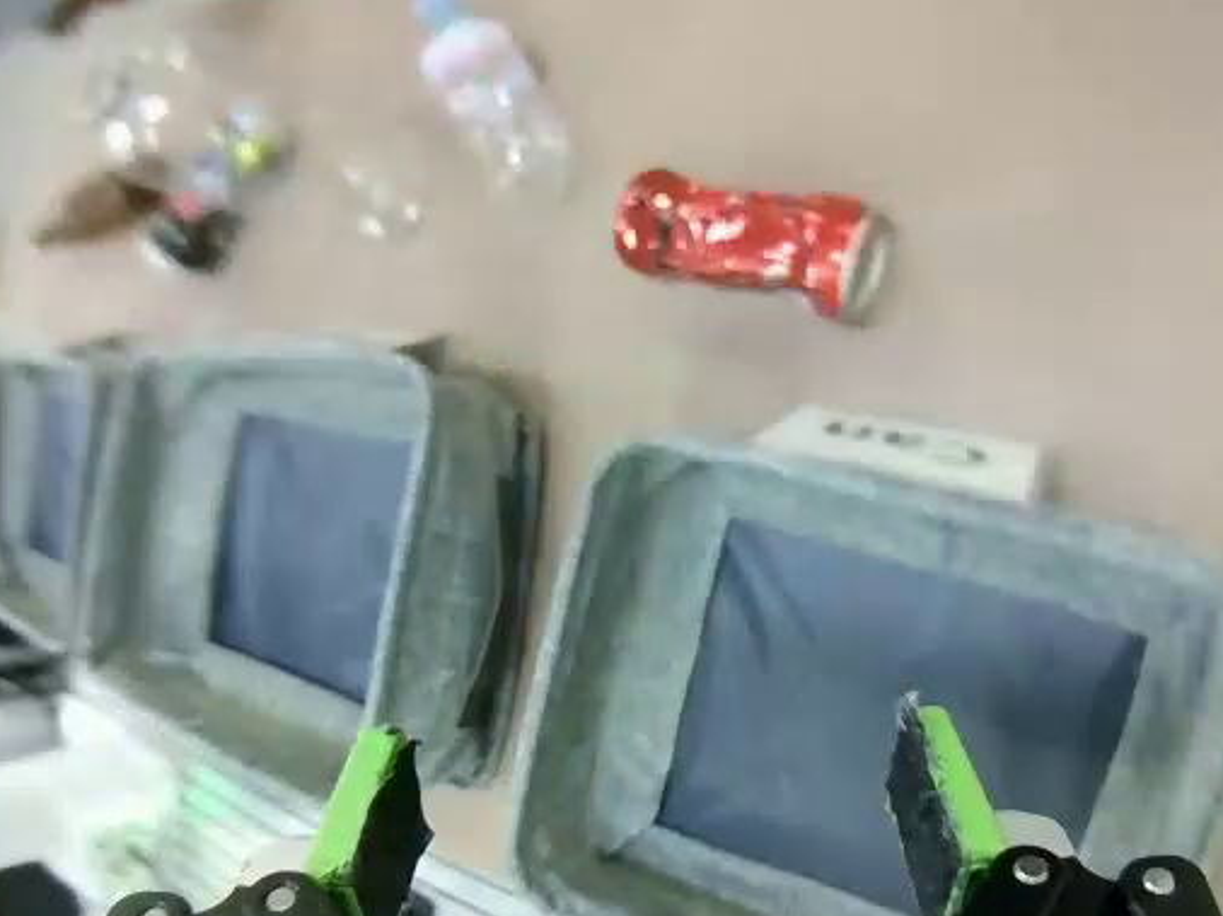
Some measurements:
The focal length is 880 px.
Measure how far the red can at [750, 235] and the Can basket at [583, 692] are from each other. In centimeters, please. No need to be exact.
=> 22 cm.
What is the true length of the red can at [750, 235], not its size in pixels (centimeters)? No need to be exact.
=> 13 cm.
